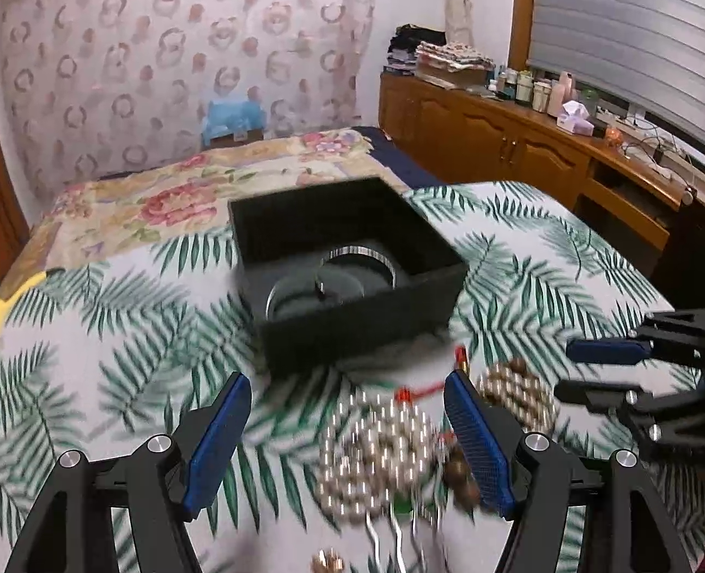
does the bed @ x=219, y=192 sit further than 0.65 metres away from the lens yes
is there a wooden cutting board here no
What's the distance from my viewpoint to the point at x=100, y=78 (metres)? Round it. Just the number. 1.18
